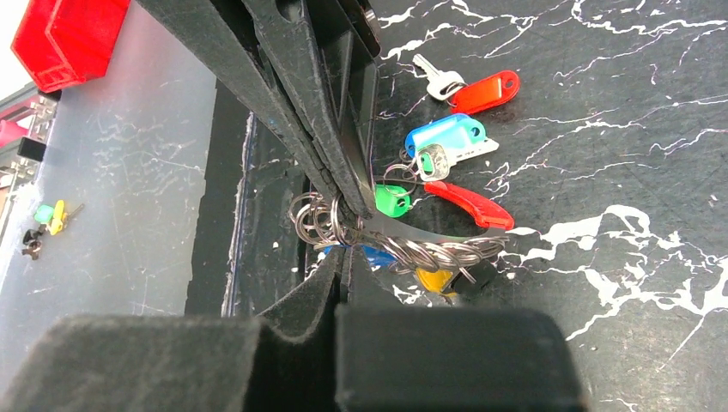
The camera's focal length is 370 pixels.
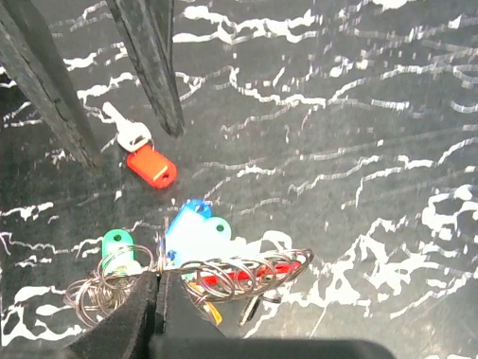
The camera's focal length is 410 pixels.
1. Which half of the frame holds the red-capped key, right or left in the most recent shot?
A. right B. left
B.
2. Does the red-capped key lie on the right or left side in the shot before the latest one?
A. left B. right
B.
